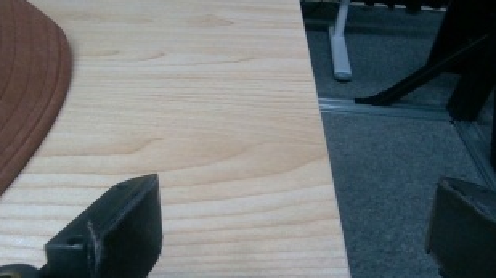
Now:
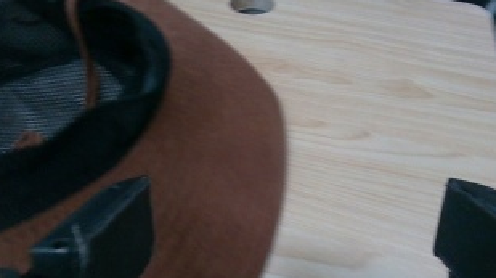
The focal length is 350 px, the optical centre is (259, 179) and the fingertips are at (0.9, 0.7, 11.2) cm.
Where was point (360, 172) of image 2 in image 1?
[150, 81]
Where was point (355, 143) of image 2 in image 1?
[149, 62]
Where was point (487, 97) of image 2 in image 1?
[284, 20]
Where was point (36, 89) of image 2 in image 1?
out of view
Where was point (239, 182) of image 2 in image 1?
[2, 99]
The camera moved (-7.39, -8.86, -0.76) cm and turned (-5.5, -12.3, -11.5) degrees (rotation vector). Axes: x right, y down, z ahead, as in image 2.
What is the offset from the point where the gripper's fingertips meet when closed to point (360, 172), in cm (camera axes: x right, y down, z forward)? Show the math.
Match in image 1: (150, 81)
Lens distortion: small
With the camera's turn undone = (150, 81) rotated by (5.5, 12.3, 11.5) degrees = (250, 36)
Disparity in y = 36 - 172 = -136 px
Pixels from centre = 36 - 179 = -143 px
Depth = (focal length * move down - pixels from centre * move ahead) / disparity = (350 * (-8.86) - (-143) * (-0.76)) / (-136) = (-3101 - 108.68) / (-136) = -3209.68 / (-136) = 23.6 cm
Right of the camera = (x - centre x) * depth / focal length = (360 - 259) * 23.6 / 350 = 6.8 cm
Down from the camera = (y - centre y) * depth / focal length = (172 - 179) * 23.6 / 350 = -0.5 cm
Offset = (right, down, depth) - fingertips = (6.8, -0.5, 23.6) - (0.9, 0.7, 11.2) = (5.9, -1.2, 12.4) cm
Between the fingers? no
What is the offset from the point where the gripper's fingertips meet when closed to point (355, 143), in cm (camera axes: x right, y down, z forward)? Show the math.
Match in image 1: (149, 62)
Lens distortion: small
With the camera's turn undone = (149, 62) rotated by (5.5, 12.3, 11.5) degrees = (253, 16)
Disparity in y = 16 - 143 = -127 px
Pixels from centre = 16 - 179 = -163 px
Depth = (focal length * move down - pixels from centre * move ahead) / disparity = (350 * (-8.86) - (-163) * (-0.76)) / (-127) = (-3101 - 123.88) / (-127) = -3224.88 / (-127) = 25.4 cm
Right of the camera = (x - centre x) * depth / focal length = (355 - 259) * 25.4 / 350 = 7.0 cm
Down from the camera = (y - centre y) * depth / focal length = (143 - 179) * 25.4 / 350 = -2.6 cm
Offset = (right, down, depth) - fingertips = (7.0, -2.6, 25.4) - (0.9, 0.7, 11.2) = (6.1, -3.3, 14.2) cm
Between the fingers? no
